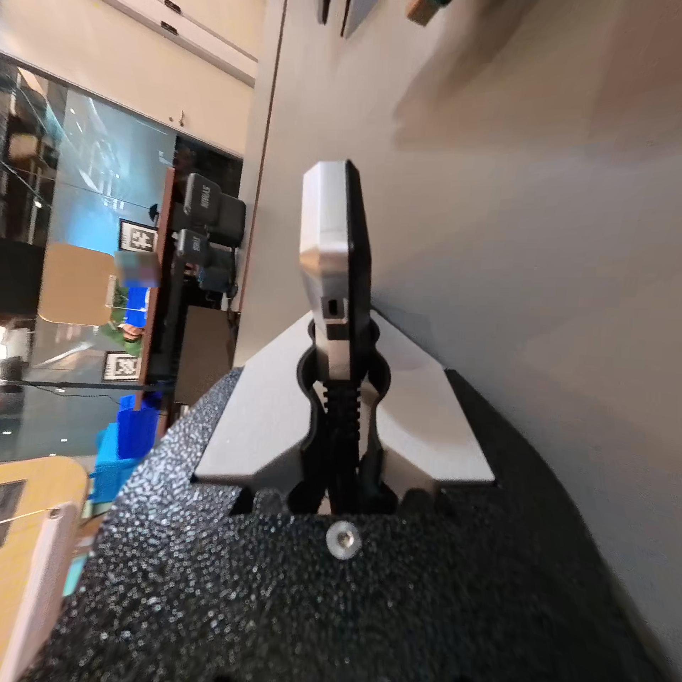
How far from the spot at (347,9) is the table at (517,221)? Reply in plain English. -> Just about 14.8 cm.
I'd like the distance from the camera to the switch at (334,251). Reply in plain English. -> Around 7.1 cm.
the spot at (66,177) or the spot at (197,125) nearer to camera
Reply in plain English. -> The spot at (66,177), it seems.
Which one is closer to the lens, the spot at (347,9) or the table at (517,221), in this image? Reply in plain English. -> The nearer one is the table at (517,221).
